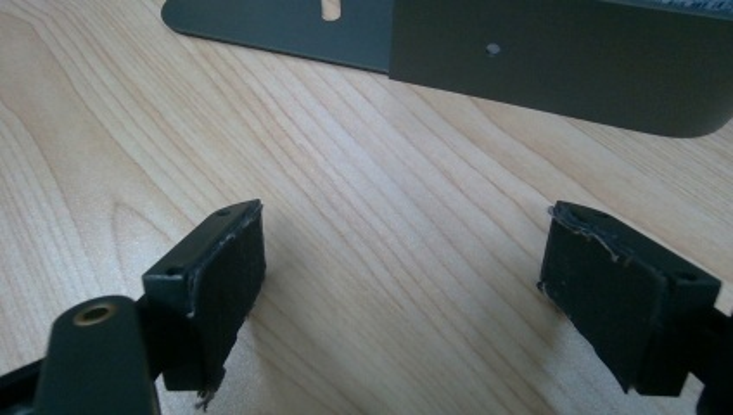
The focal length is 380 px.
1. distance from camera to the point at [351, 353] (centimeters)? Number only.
9
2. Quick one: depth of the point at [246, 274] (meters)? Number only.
0.08
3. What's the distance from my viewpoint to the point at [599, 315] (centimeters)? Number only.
7
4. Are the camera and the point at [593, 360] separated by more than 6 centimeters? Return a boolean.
true
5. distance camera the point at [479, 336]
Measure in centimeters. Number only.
10
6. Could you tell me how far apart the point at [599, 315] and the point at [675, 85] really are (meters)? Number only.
0.09
